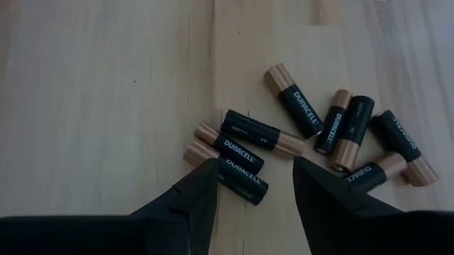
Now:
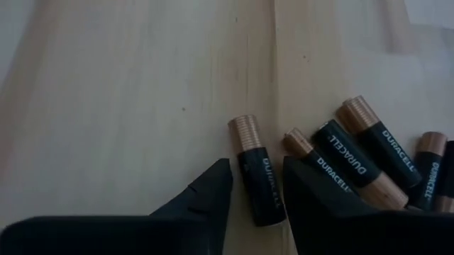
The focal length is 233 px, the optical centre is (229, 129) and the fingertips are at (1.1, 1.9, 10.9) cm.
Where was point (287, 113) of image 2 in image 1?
[222, 84]
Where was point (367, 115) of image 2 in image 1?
[284, 79]
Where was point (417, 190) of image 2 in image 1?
[323, 135]
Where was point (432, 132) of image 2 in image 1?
[342, 90]
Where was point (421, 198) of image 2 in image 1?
[325, 141]
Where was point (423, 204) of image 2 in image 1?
[327, 146]
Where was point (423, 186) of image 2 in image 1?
[328, 132]
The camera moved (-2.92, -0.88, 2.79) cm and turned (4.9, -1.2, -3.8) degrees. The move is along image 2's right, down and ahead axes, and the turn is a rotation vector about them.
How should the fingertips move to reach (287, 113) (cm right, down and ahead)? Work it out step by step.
Same point in image 1: (222, 84)
Lens distortion: small
With the camera's turn undone = (222, 84) rotated by (-4.9, 1.2, 3.8) degrees = (229, 104)
Shift in x = 229 − 287 = -58 px
Pixels from centre = 229 − 229 = 0 px
Depth = (focal length × move right − pixels from centre × move ahead) / shift = (233 × (-2.92) − 0 × 2.79) / (-58) = (-680.36 − 0) / (-58) = -680.36 / (-58) = 11.7 cm
Right of the camera = (x − centre x) × depth / focal length = (287 − 229) × 11.7 / 233 = 2.9 cm
Down from the camera = (y − centre y) × depth / focal length = (113 − 129) × 11.7 / 233 = -0.8 cm
From the fingertips = (right, down, depth) − fingertips = (2.9, -0.8, 11.7) − (1.1, 1.9, 10.9) = (1.8, -2.7, 0.8) cm
Between the fingers? no
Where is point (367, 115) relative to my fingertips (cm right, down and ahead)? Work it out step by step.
Same point in image 1: (284, 79)
Lens distortion: small
With the camera's turn undone = (284, 79) rotated by (-4.9, 1.2, 3.8) degrees = (291, 103)
Shift in x = 291 − 367 = -76 px
Pixels from centre = 291 − 229 = 62 px
Depth = (focal length × move right − pixels from centre × move ahead) / shift = (233 × (-2.92) − 62 × 2.79) / (-76) = (-680.36 − 172.98) / (-76) = -853.34 / (-76) = 11.2 cm
Right of the camera = (x − centre x) × depth / focal length = (367 − 229) × 11.2 / 233 = 6.6 cm
Down from the camera = (y − centre y) × depth / focal length = (115 − 129) × 11.2 / 233 = -0.7 cm
From the fingertips = (right, down, depth) − fingertips = (6.6, -0.7, 11.2) − (1.1, 1.9, 10.9) = (5.5, -2.6, 0.3) cm
Between the fingers? no
